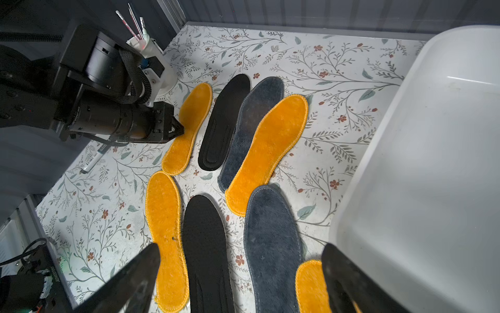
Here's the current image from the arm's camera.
If things can only be pushed leftward in the camera's view, which of the orange insole located at (162, 192) or the orange-yellow insole located at (280, 127) should be pushed to widen the gap between them? The orange insole.
If a text caption were centered exactly between the orange insole located at (162, 192) and the orange-yellow insole located at (280, 127), on which side of the caption would the orange insole located at (162, 192) be: left or right? Left.
Turn the image upside down: which of the orange insole located at (162, 192) or the orange-yellow insole located at (280, 127) would now appear lower? The orange-yellow insole.
Ranking the objects by how close they appear to the image's bottom edge, closest first, does the orange-yellow insole located at (280, 127) rank above the orange insole located at (162, 192)? No.
